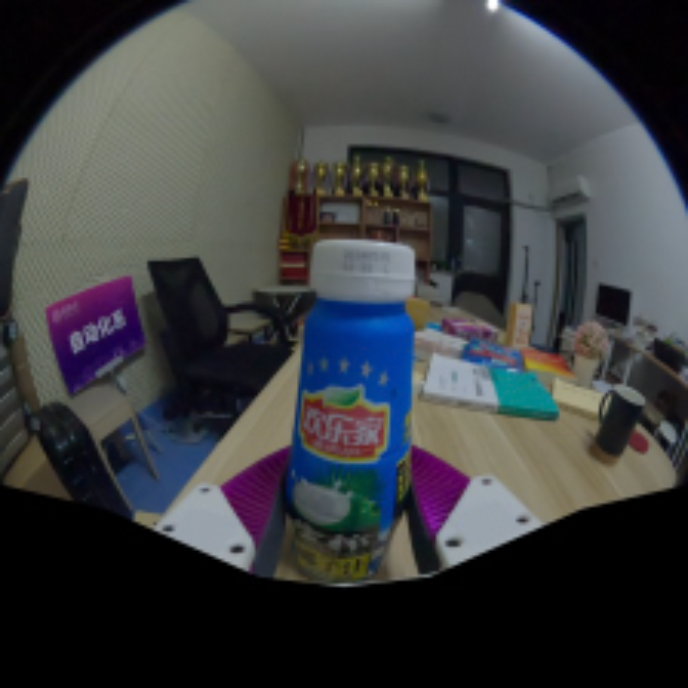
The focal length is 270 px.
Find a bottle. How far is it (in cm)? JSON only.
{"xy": [348, 465], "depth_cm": 9.0}
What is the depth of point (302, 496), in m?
0.099
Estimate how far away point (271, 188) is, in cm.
253.1
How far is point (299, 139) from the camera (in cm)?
283.0
